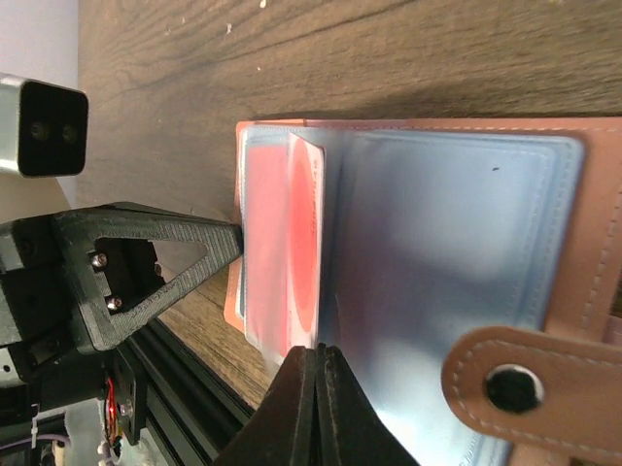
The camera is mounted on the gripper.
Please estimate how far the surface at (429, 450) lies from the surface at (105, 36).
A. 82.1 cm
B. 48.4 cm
B.
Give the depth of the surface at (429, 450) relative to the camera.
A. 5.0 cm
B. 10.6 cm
B.
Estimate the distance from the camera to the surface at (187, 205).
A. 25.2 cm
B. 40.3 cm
A.
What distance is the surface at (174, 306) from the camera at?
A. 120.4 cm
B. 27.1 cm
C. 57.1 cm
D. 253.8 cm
B.
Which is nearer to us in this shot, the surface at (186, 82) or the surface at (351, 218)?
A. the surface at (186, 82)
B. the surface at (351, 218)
B.
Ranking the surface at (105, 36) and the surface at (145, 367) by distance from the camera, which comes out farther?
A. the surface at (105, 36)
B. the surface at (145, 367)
A.
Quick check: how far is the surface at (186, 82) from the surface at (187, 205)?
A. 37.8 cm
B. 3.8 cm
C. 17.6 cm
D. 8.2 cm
D.
